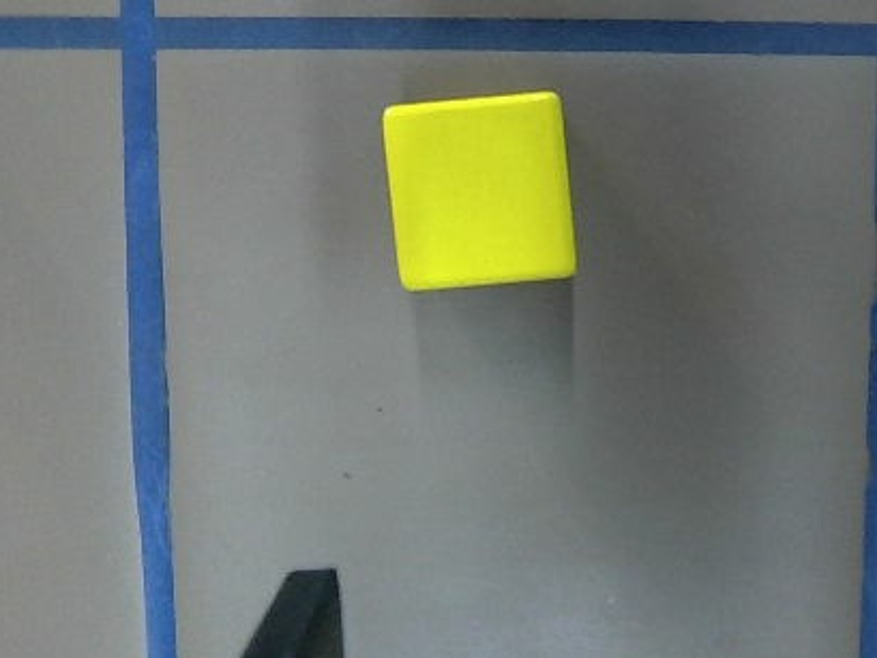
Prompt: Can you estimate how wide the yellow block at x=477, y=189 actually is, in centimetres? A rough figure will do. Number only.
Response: 5

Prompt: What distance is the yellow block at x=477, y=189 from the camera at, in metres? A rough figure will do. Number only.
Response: 0.27

